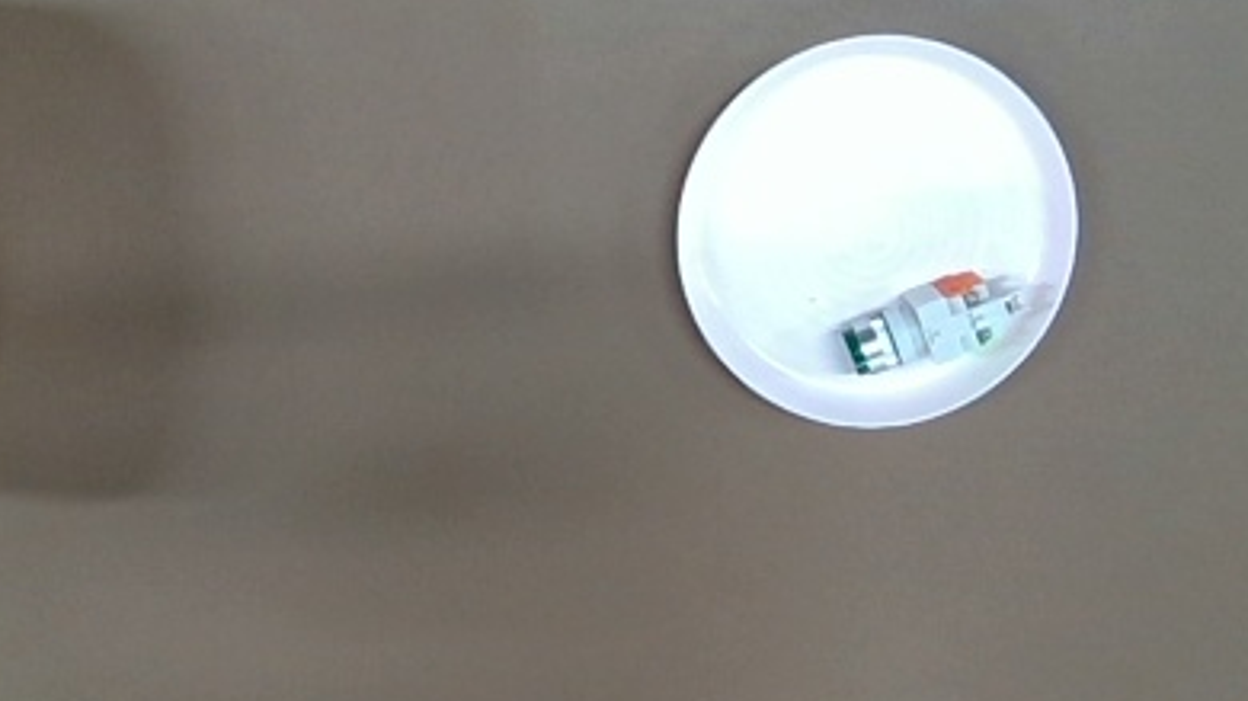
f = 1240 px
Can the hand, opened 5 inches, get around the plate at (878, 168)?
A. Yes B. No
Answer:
B.
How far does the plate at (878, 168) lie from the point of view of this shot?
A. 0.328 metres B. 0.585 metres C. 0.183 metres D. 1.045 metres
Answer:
B.
